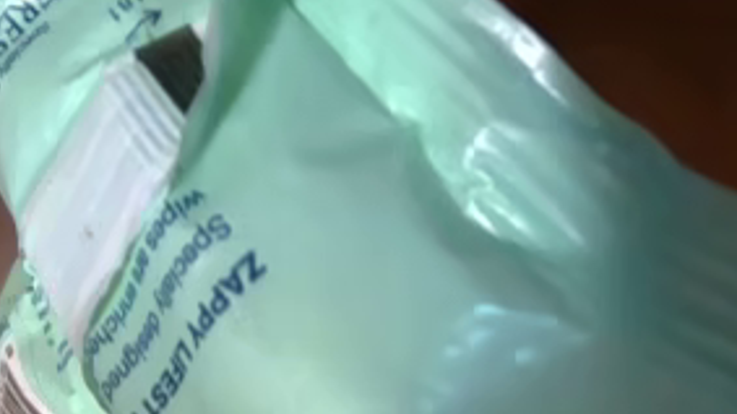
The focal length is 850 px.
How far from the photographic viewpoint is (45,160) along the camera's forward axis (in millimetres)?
85

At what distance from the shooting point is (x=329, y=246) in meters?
0.068

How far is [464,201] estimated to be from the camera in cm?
7.3

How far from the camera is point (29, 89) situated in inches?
3.49

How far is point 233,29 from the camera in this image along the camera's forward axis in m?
0.078

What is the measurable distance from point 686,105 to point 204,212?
232 millimetres

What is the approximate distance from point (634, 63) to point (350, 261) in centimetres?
22.7

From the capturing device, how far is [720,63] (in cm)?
27.6

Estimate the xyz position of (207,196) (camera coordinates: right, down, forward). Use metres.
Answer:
(-0.014, -0.001, 0.072)

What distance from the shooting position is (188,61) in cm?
8.0

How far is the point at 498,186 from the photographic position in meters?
0.073

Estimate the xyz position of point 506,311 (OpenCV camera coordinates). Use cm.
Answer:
(1.0, 0.8, 6.7)

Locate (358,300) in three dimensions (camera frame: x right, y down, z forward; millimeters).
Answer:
(-1, 7, 67)

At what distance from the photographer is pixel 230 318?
0.223 ft

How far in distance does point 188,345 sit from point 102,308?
0.011 meters

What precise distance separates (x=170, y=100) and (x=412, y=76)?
0.88 inches
